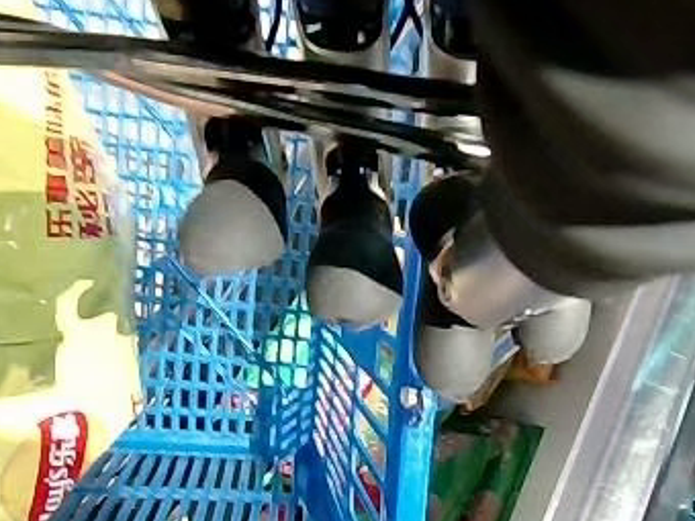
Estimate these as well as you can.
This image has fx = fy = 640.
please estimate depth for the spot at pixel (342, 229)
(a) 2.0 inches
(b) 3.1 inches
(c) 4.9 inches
(c)
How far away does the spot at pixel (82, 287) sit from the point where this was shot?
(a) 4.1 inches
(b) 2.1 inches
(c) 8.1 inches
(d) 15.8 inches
(c)
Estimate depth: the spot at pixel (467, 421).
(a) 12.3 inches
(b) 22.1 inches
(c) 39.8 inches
(b)
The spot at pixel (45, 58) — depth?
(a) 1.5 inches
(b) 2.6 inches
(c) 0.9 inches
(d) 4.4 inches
(d)
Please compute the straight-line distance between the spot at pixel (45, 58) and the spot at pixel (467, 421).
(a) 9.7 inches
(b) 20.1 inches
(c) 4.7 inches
(b)
